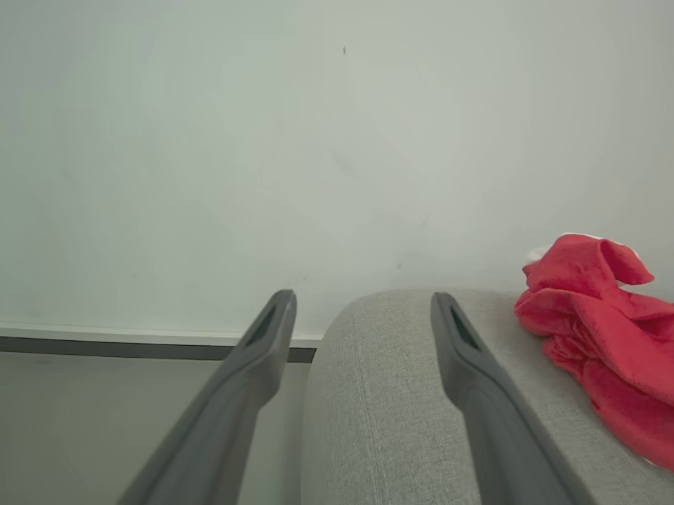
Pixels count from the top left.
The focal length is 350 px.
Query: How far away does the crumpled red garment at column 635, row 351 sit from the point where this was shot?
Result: 20.5cm
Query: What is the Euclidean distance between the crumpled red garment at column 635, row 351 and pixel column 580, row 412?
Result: 5.9cm
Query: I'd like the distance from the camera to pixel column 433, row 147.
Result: 57.4cm
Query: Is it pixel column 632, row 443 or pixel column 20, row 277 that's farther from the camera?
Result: pixel column 20, row 277
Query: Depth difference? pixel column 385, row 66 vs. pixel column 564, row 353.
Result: 26.9cm
